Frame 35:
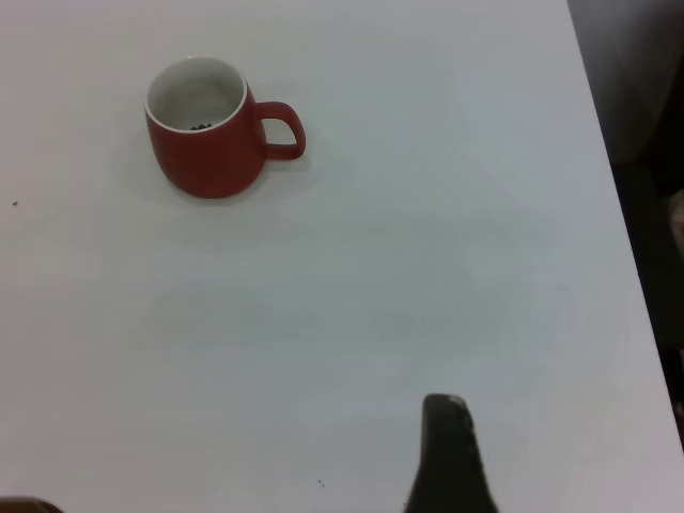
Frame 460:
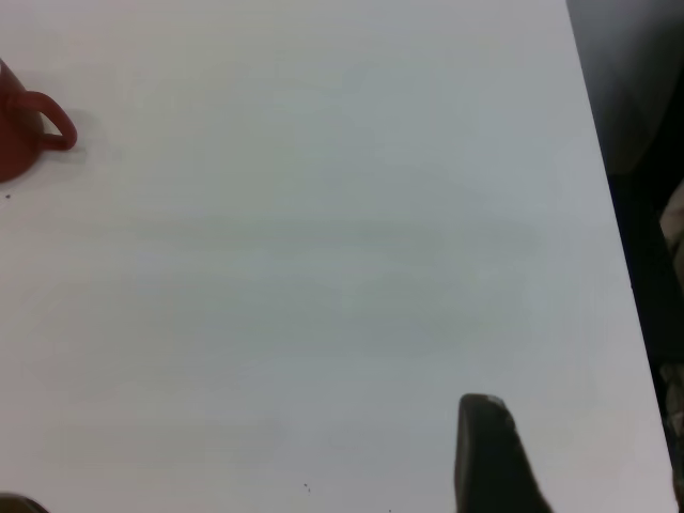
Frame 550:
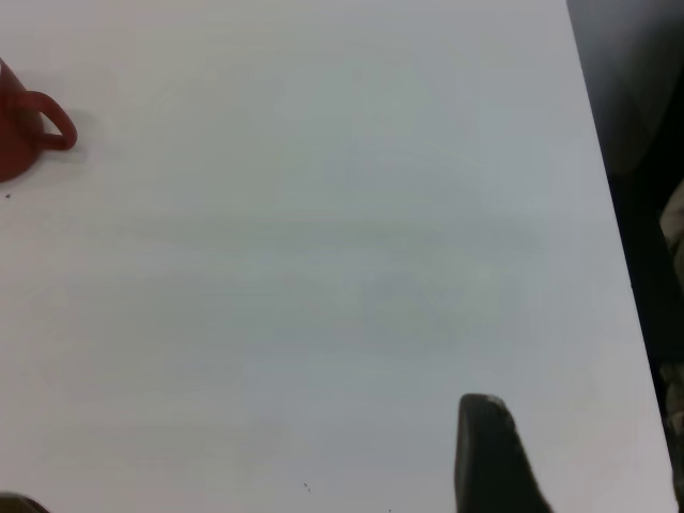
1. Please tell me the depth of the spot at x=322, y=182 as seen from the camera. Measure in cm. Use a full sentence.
The spot at x=322, y=182 lies at roughly 57.1 cm from the camera.
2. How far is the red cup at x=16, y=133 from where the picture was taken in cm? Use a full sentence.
The photo places the red cup at x=16, y=133 at a depth of 53.6 cm.
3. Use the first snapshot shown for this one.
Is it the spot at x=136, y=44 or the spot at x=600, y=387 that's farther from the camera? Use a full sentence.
Of the spot at x=136, y=44 and the spot at x=600, y=387, the more distant from the viewpoint is the spot at x=136, y=44.
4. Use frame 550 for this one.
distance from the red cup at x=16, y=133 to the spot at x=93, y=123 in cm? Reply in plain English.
Straight-line distance, the red cup at x=16, y=133 to the spot at x=93, y=123: 8.1 cm.
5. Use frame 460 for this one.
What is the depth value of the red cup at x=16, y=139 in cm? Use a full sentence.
The scene depth at the red cup at x=16, y=139 is 54.1 cm.
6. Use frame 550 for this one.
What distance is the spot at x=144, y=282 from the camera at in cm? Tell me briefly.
The depth of the spot at x=144, y=282 is 52.4 cm.
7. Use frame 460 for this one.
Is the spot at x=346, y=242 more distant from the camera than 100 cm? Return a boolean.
false
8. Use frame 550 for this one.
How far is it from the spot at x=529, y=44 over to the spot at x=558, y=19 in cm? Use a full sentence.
The 3D distance between the spot at x=529, y=44 and the spot at x=558, y=19 comes to 4.8 cm.
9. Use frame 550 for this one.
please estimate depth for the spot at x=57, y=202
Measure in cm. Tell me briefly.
The scene depth at the spot at x=57, y=202 is 56.2 cm.
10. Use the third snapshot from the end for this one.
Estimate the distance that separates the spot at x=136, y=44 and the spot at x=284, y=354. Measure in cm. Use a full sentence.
Taking depth into account, the spot at x=136, y=44 and the spot at x=284, y=354 are 37.0 cm apart.
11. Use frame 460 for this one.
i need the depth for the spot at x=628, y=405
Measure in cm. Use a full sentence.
The photo places the spot at x=628, y=405 at a depth of 47.4 cm.
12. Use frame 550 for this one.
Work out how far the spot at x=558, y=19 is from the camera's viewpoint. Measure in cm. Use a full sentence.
The spot at x=558, y=19 has a depth from the camera of 66.8 cm.
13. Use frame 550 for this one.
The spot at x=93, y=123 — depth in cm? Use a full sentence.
The z-distance from the camera to the spot at x=93, y=123 is 60.4 cm.
